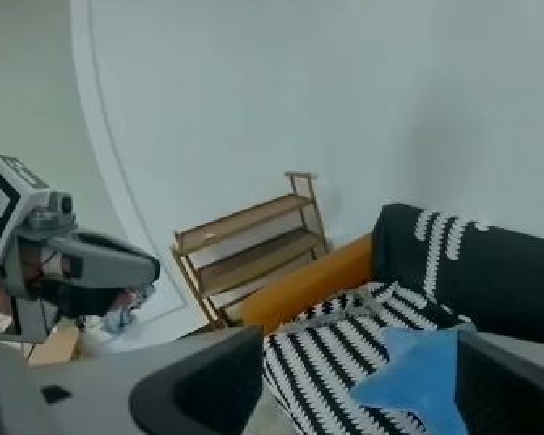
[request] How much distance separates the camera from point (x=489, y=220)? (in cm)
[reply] 49.8 cm.
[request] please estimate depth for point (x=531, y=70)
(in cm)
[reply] 27.6 cm.
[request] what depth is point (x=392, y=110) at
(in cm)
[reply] 72.3 cm.
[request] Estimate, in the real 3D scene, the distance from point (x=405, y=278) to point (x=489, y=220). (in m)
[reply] 0.384 m.
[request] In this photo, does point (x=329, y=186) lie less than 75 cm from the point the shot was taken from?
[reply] No.
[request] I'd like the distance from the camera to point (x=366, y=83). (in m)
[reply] 0.788 m.
